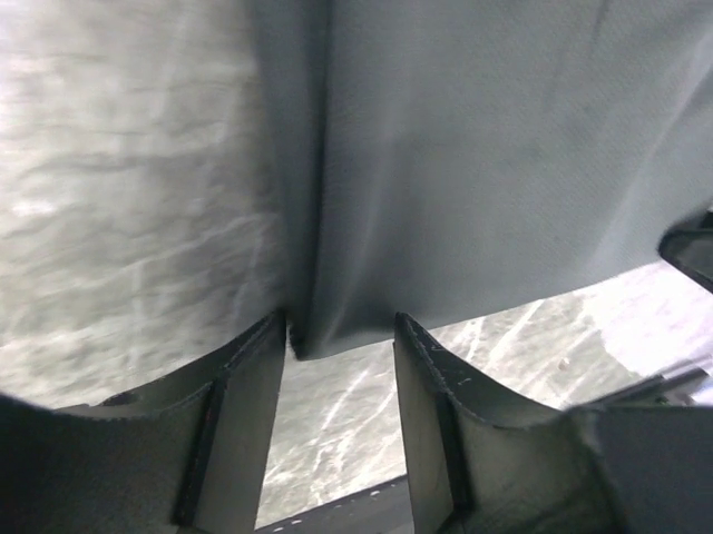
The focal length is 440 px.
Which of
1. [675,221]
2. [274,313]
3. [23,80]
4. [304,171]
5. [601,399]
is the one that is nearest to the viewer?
[23,80]

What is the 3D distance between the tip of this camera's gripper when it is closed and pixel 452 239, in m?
0.049

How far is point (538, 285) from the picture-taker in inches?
7.52

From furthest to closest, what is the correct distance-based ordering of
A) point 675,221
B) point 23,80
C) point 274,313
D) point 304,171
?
point 675,221
point 274,313
point 304,171
point 23,80

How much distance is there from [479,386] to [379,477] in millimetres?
213

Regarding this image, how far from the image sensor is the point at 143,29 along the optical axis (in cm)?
8.8

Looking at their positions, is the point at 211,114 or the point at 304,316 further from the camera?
the point at 304,316

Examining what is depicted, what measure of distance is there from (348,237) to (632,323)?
0.256 metres

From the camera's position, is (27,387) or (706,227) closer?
(27,387)

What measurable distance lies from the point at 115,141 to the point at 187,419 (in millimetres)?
67

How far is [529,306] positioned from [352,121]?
152 millimetres

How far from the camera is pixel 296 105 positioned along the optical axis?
10.9cm

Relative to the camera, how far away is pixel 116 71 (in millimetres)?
90

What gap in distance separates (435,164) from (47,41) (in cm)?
9.7

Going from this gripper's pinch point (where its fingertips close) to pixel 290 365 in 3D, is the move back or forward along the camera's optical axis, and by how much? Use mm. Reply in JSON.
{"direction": "forward", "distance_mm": 20}

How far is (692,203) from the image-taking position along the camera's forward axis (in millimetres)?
199

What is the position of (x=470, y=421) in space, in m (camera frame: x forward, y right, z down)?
(0.061, 0.016, 0.021)

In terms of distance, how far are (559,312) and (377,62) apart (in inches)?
7.37

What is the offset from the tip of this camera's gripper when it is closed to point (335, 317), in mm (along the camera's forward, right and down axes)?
(1, -1, -1)

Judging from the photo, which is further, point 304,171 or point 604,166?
point 604,166

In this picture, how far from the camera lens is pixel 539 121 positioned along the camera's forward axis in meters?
0.136

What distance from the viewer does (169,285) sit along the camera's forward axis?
0.126m

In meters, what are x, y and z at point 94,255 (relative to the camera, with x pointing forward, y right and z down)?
(0.111, -0.067, -0.004)

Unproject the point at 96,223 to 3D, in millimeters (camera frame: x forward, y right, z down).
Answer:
(107, -64, -12)

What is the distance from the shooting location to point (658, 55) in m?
0.135

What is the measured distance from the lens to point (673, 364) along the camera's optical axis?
1.329 feet

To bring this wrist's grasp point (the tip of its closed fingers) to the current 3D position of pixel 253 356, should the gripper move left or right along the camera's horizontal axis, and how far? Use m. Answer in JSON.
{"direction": "left", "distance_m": 0.019}
